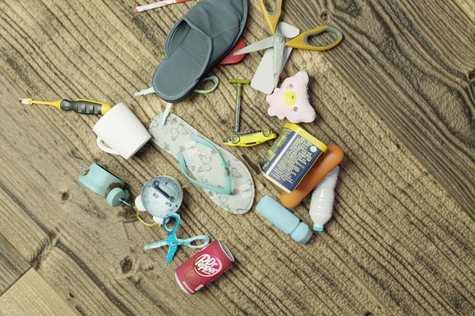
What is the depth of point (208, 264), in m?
0.785
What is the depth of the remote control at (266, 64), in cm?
79.5
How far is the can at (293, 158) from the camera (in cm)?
75.8
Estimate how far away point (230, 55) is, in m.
0.794
